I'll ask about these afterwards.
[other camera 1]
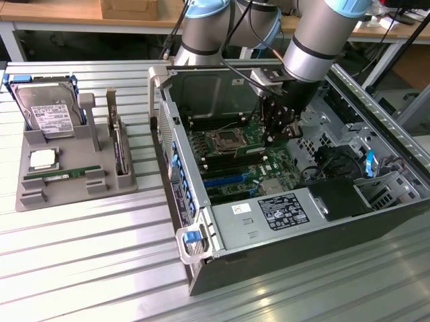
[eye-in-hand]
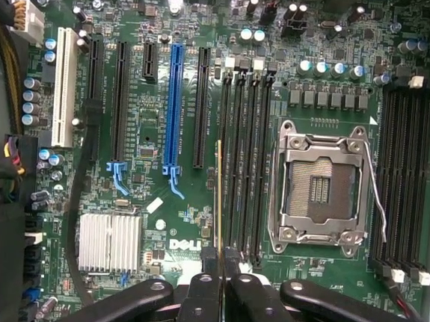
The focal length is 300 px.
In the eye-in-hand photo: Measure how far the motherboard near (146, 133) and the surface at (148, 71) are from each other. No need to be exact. 0.05 metres
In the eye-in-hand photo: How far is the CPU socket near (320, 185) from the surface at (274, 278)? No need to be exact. 0.08 metres
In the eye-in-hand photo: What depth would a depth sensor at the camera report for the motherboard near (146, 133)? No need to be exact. 0.23 metres
